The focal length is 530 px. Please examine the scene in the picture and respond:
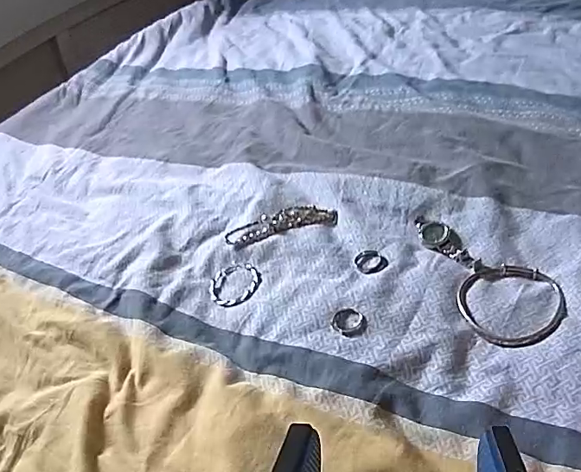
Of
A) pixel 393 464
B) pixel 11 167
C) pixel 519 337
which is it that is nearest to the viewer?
pixel 393 464

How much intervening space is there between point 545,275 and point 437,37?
0.55m

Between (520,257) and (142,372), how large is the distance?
276 millimetres

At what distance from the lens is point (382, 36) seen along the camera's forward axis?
80.0cm

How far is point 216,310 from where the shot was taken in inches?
14.88

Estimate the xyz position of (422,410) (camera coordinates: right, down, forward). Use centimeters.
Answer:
(7.0, 9.5, 27.3)

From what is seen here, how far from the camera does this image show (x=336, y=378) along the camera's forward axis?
304mm

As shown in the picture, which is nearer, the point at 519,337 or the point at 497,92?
the point at 519,337

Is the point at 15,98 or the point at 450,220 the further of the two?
the point at 15,98

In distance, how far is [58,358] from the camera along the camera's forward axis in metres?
0.38

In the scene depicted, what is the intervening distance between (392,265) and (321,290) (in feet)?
0.18

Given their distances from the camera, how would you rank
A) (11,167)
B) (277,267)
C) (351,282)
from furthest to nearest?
1. (11,167)
2. (277,267)
3. (351,282)

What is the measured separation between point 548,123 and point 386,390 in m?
0.36

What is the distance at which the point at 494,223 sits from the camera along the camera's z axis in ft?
1.25

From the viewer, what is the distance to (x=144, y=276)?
0.43m

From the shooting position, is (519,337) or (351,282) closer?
(519,337)

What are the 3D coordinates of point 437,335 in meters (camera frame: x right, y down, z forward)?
(0.089, 0.061, 0.313)

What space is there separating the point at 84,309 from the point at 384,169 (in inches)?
11.15

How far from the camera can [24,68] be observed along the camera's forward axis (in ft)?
4.80

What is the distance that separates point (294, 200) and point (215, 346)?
6.27 inches

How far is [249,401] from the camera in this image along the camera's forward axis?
305mm

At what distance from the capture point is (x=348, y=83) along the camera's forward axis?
662 mm

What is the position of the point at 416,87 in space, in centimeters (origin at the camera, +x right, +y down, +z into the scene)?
(14.5, -18.2, 61.6)
